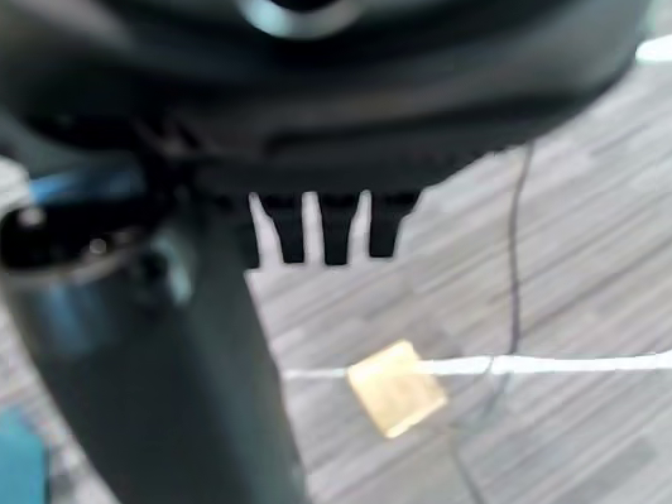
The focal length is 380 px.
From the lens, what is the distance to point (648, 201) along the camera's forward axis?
877mm

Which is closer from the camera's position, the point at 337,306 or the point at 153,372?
the point at 153,372

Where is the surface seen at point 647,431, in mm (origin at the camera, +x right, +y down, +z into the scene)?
(564, 325, 683)

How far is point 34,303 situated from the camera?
6.7 cm

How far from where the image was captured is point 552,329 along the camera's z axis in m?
0.76

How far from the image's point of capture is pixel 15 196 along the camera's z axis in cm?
90.9

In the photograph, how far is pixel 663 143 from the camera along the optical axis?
946mm

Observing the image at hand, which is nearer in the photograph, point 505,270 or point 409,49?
point 409,49

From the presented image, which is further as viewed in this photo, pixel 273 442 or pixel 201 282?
pixel 273 442

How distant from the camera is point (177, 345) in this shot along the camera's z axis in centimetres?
7.6

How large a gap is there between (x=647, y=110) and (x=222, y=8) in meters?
1.29

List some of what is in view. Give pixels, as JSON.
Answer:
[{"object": "small yellow tag", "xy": [397, 387]}]

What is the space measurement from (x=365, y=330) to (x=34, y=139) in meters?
0.70

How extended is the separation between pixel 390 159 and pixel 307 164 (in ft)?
0.05

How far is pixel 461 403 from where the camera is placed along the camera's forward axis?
68.8 cm

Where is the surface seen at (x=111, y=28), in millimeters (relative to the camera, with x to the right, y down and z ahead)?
(-28, -28, 48)

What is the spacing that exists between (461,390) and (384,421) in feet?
0.52

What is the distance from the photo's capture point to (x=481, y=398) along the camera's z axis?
69.1 centimetres
